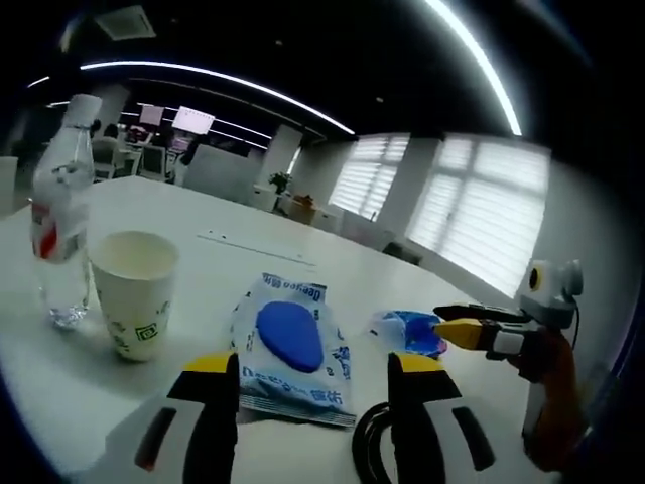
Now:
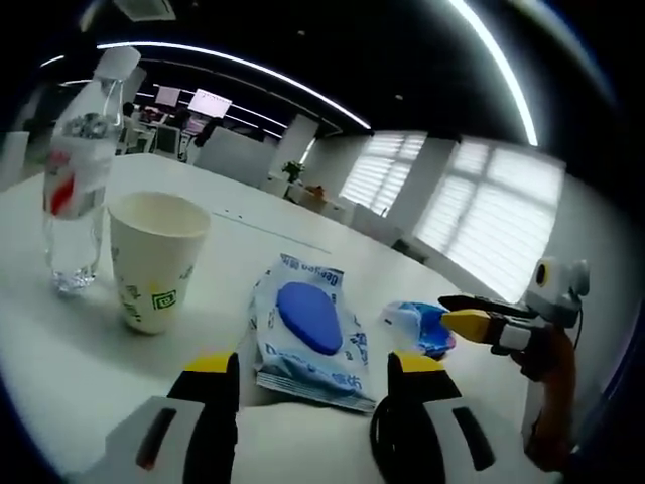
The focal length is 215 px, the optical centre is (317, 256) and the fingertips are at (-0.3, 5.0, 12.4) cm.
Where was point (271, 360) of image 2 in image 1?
[247, 382]
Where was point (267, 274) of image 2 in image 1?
[247, 296]
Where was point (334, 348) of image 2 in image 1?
[314, 365]
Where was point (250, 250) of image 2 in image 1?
[233, 272]
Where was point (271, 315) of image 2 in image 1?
[250, 338]
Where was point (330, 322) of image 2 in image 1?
[311, 338]
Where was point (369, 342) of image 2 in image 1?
[352, 356]
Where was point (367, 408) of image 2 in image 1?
[347, 423]
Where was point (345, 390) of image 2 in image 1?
[323, 407]
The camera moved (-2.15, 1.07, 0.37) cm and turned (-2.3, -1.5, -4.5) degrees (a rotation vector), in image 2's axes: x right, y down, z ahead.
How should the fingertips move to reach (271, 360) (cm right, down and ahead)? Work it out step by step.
Same point in image 1: (247, 382)
Lens distortion: too large to triangulate
Estimated depth ≈ 12.1 cm
Right of the camera ≈ -2.9 cm
Down from the camera ≈ 6.5 cm
From the fingertips = (right, down, depth) − fingertips = (-2.9, 6.5, 12.1) − (-0.3, 5.0, 12.4) = (-2.6, 1.5, -0.3) cm
Would the fingertips close on that exact spot? maybe
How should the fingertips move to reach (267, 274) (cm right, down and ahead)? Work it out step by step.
Same point in image 1: (247, 296)
Lens distortion: too large to triangulate
Estimated depth ≈ 23.4 cm
Right of the camera ≈ -5.6 cm
Down from the camera ≈ 2.0 cm
From the fingertips = (right, down, depth) − fingertips = (-5.6, 2.0, 23.4) − (-0.3, 5.0, 12.4) = (-5.3, -3.0, 11.0) cm
Would the fingertips close on that exact spot? no
